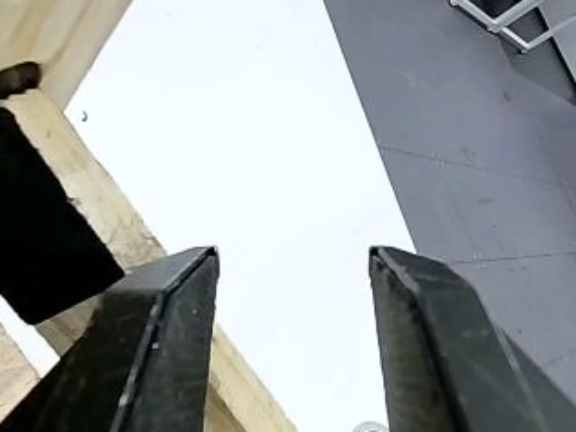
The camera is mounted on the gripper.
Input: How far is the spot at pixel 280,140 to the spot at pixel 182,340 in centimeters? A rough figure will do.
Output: Just about 27cm.
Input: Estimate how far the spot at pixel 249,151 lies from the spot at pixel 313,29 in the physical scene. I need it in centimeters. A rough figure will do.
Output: I'd say 15cm.
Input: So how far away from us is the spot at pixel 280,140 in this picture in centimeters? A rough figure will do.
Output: Close to 34cm.
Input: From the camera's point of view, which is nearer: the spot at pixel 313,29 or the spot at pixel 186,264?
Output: Looks like the spot at pixel 186,264.
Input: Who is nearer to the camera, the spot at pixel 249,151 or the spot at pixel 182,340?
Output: The spot at pixel 182,340 is nearer the lens.
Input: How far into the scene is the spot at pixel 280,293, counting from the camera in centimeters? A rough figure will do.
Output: Roughly 29cm from the viewpoint.
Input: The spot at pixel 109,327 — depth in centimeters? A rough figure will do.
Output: Its depth is about 7cm.
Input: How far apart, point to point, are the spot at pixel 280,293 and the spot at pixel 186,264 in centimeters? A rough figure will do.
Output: Best guess: 21cm.
